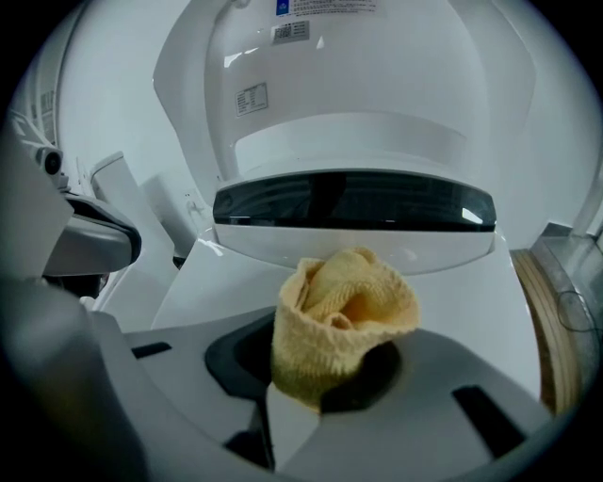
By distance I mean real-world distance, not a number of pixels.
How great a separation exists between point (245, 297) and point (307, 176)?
4.67 inches

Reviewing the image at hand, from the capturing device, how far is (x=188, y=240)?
609mm

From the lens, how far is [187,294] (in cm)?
11.8

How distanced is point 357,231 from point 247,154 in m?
0.17

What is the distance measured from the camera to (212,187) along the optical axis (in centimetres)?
17.8

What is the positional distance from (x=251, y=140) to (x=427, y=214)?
20.9 centimetres

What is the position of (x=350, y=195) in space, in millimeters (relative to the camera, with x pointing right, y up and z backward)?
(34, 32, -102)

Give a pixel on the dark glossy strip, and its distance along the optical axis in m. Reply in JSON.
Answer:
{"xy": [353, 200], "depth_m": 0.101}

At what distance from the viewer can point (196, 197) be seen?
413mm

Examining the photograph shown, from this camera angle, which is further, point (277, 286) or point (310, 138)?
point (310, 138)

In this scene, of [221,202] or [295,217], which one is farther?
[221,202]

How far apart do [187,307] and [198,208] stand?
46.9 cm

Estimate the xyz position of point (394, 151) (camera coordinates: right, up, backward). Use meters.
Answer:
(0.099, 0.096, -0.127)

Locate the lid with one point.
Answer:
(349, 75)

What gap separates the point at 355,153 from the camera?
12.8cm

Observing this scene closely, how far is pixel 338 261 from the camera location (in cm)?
9.9

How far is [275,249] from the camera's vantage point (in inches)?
4.76

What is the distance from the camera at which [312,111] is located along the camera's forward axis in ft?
0.42

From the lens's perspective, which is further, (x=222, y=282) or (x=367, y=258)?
(x=222, y=282)
